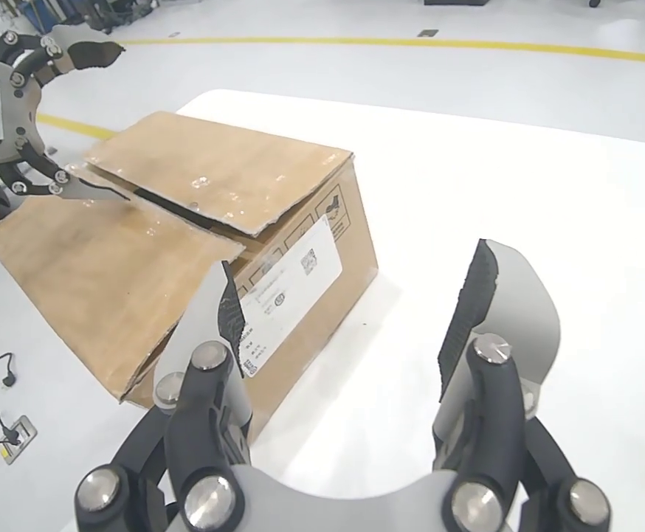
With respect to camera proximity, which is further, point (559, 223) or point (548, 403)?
point (559, 223)

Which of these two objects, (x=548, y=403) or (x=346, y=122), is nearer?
(x=548, y=403)

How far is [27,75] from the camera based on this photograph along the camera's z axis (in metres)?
0.260

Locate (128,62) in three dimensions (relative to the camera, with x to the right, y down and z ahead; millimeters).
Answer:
(-1787, -1843, 3273)

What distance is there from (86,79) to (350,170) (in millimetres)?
4073

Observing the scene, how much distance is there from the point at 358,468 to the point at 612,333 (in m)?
0.260

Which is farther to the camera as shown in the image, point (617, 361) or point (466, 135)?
point (466, 135)

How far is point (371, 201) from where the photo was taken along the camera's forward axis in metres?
0.481

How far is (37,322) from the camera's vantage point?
1398mm

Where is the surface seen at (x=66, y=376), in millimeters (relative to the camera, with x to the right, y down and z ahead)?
(-857, 374, 1205)

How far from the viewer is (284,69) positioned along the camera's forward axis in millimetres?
2340

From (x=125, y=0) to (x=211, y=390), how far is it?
585.4 cm

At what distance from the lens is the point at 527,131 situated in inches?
19.16

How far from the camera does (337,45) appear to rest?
7.794ft

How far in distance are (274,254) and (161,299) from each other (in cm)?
7.9

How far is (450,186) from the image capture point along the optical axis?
0.461 meters

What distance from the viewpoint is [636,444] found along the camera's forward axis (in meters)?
0.240
